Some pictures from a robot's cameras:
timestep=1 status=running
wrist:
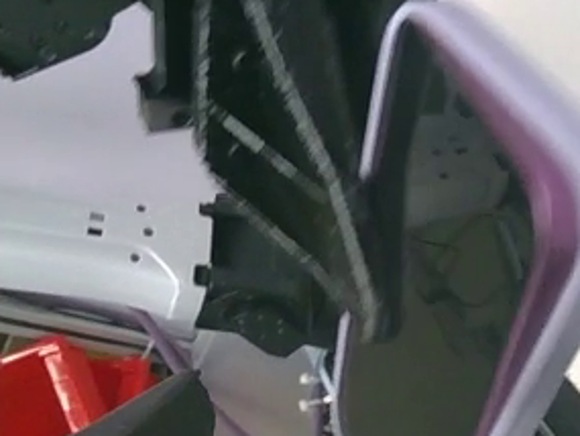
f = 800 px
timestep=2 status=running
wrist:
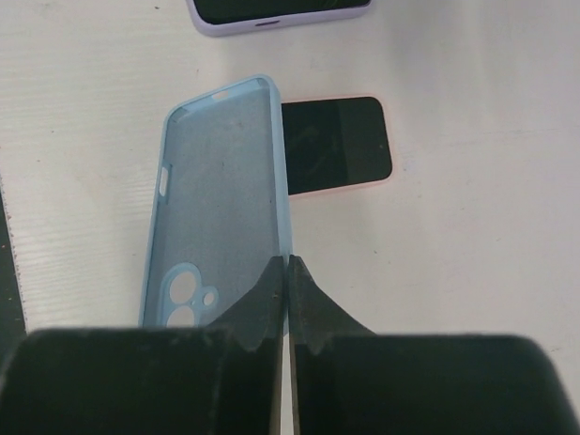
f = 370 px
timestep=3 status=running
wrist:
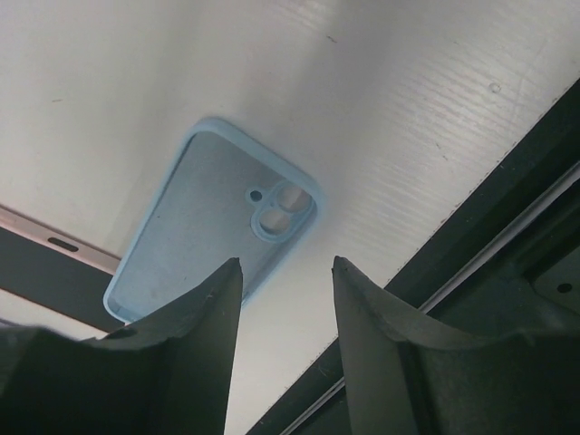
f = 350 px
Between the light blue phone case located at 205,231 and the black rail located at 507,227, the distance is 0.161 m.
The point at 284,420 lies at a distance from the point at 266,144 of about 0.257 m.
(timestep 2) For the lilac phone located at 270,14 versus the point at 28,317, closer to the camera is the point at 28,317.
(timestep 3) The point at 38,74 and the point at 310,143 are 0.137 m apart.
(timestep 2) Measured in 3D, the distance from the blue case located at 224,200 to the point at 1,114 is 0.166 m.
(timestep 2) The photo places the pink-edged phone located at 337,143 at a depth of 0.291 m.
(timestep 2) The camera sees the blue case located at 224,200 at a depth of 0.183 m.
